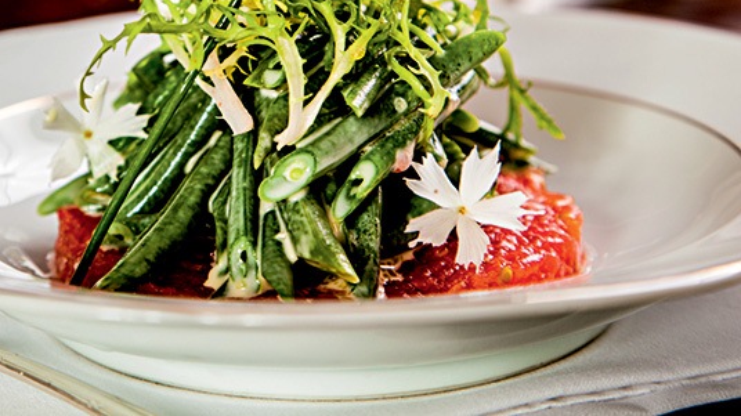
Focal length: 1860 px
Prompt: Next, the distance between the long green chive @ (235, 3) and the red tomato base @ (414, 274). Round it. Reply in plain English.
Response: The distance separating the long green chive @ (235, 3) and the red tomato base @ (414, 274) is roughly 7 centimeters.

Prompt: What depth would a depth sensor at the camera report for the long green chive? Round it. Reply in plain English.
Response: The camera's distance to the long green chive comes out to 39 centimeters.

